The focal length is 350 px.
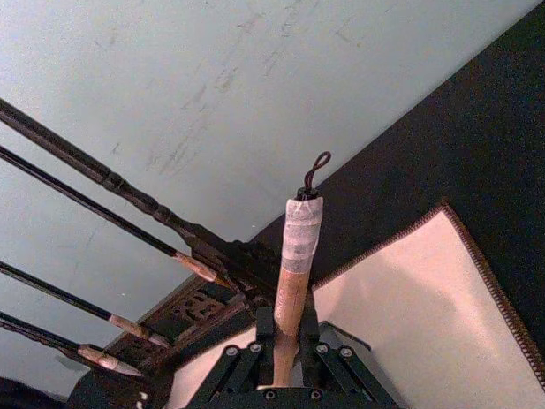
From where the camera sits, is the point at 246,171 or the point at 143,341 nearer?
the point at 143,341

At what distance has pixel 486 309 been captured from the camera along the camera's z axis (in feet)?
0.659

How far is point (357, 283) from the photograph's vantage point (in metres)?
0.291

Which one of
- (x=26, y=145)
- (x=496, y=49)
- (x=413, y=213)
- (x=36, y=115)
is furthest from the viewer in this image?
(x=26, y=145)

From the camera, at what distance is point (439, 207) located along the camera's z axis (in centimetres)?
26.4

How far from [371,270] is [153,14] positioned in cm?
30.8

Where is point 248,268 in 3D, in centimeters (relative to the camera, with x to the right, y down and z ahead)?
(-2.0, 5.2, 28.5)

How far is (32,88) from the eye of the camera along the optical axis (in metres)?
0.378

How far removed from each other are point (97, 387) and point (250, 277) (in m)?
0.598

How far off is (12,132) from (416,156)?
0.455 metres

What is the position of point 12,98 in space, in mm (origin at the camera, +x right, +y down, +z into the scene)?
(-291, -119, 385)

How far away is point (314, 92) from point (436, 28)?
128 mm

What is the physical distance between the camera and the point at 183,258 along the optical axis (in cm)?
26.4

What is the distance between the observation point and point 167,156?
427 mm

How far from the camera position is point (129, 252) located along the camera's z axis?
0.540 m

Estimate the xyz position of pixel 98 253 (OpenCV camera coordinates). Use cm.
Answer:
(-27.5, 7.8, 54.5)

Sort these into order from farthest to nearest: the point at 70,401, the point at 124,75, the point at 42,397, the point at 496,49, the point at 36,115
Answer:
the point at 42,397
the point at 70,401
the point at 36,115
the point at 124,75
the point at 496,49

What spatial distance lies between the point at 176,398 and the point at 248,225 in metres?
0.235

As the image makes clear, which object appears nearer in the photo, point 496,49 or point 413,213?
point 413,213

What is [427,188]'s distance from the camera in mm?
293

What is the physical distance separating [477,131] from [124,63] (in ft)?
1.117

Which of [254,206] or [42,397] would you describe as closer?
[254,206]

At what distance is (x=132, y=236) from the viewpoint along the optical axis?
0.518 meters
